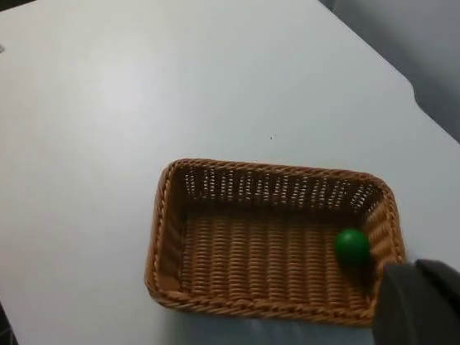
<question>From end to end, how long is the whole basket, in centimetres? Roughly is fine. Answer in JSON.</question>
<answer>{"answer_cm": 29}</answer>
